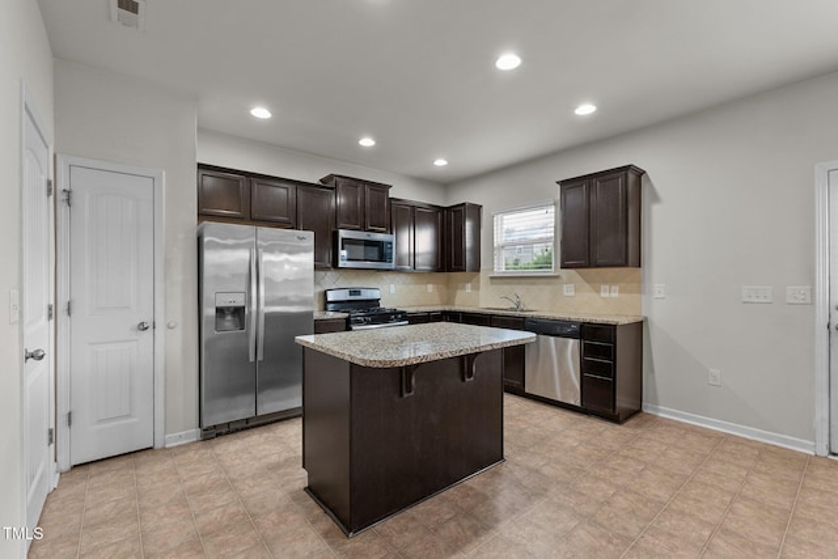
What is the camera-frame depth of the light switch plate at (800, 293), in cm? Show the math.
Opposite edges: (785, 295), (811, 295)
Actual size across the line of sight: about 19.2 cm
Size in the image = 811 - 785 = 26 px
Focal length: about 390 px
Depth = focal length * actual size / size in the image = 390 * 19.2 / 26 = 288.0 cm
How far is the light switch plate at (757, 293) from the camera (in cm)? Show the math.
Opposite edges: (742, 294), (772, 294)
Actual size across the line of sight: about 24.5 cm
Size in the image = 772 - 742 = 30 px
Depth = focal length * actual size / size in the image = 390 * 24.5 / 30 = 318.5 cm
